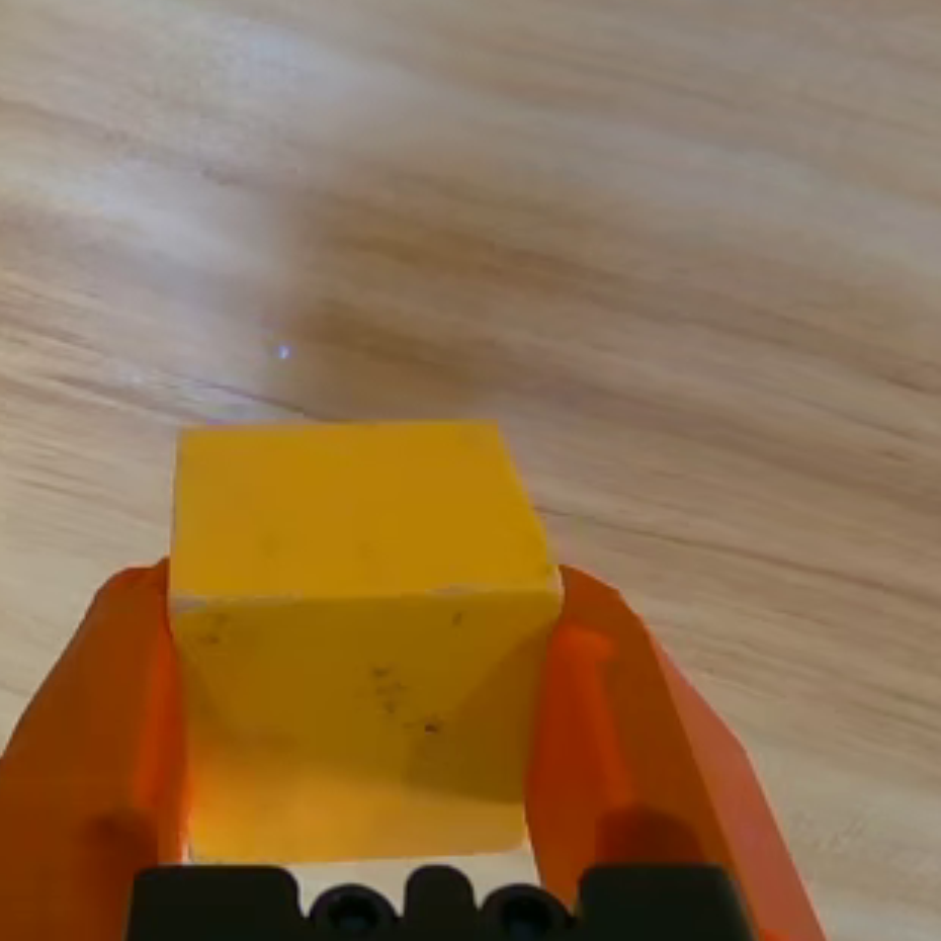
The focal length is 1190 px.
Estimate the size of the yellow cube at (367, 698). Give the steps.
Actual size: about 5.3 cm
Opposite edges: (361, 427), (371, 858)
Size in the image = sqrt((371 - 361)^2 + (858 - 427)^2) = 431 px
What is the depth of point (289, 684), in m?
0.130
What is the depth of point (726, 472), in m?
0.206
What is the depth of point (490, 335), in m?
0.198
